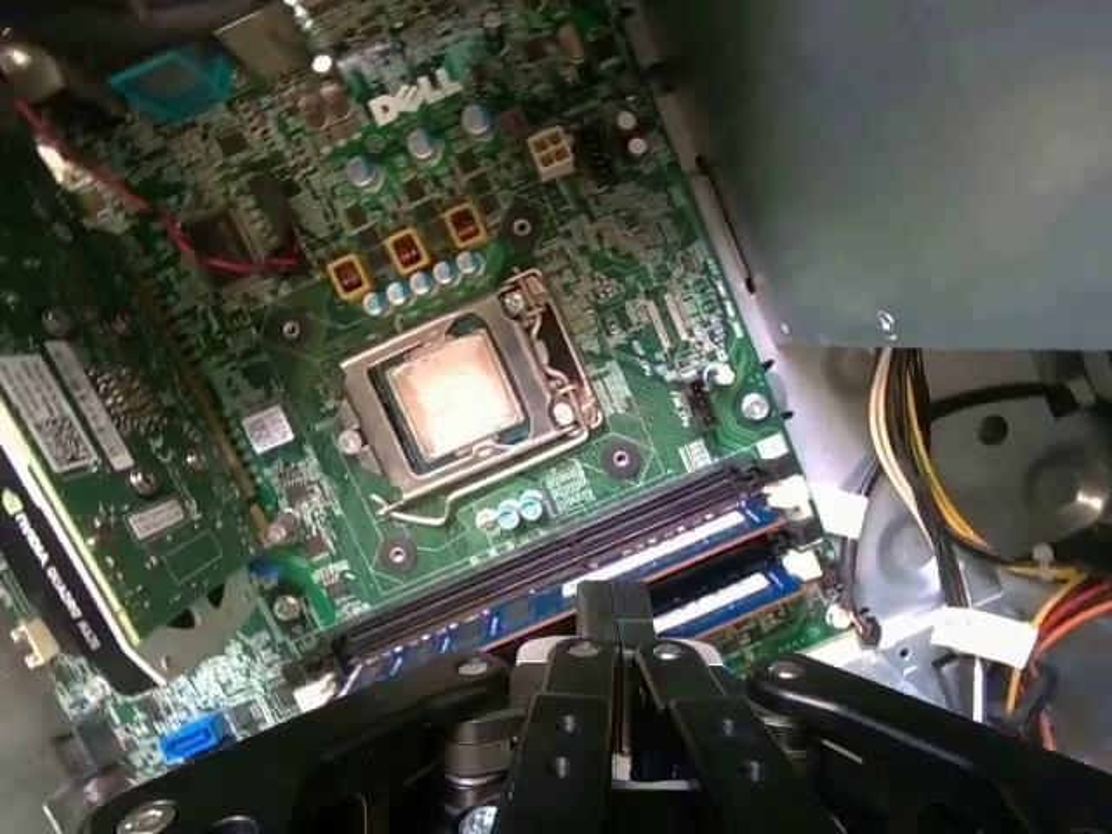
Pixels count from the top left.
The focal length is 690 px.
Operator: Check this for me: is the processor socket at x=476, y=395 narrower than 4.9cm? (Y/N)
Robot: N
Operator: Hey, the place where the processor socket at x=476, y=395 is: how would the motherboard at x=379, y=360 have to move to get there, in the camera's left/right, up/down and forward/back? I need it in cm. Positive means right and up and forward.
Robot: [+2.8, -1.0, +0.1]
